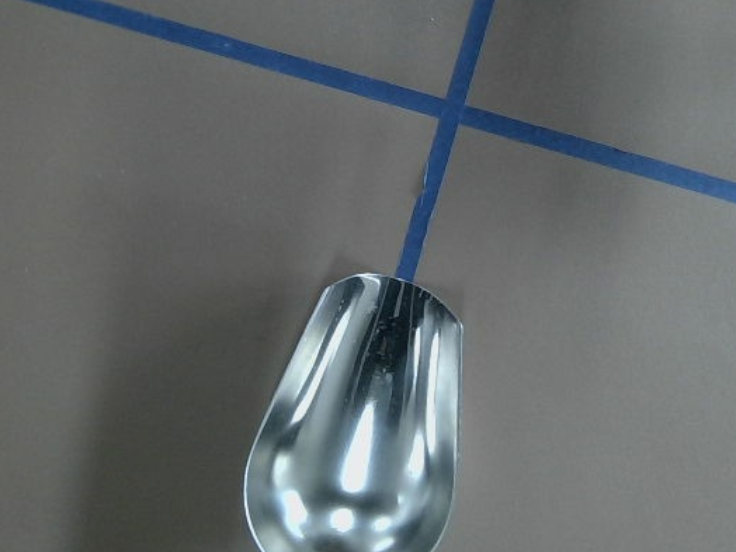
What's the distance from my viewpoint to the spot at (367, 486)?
30.3 centimetres from the camera.
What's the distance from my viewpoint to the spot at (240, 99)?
32.9 centimetres from the camera.
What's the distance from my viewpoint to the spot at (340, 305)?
31.8 centimetres from the camera.
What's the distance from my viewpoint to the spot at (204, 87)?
32.9 centimetres from the camera.
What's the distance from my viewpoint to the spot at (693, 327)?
33.4 centimetres from the camera.
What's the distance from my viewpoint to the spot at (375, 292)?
32.2 centimetres from the camera.
